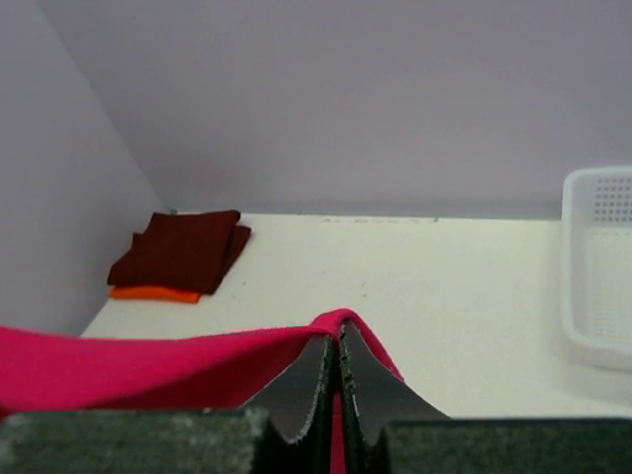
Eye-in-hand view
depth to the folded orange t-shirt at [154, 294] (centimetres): 100.3
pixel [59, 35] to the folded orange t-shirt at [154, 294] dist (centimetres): 55.0
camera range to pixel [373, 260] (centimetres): 90.8
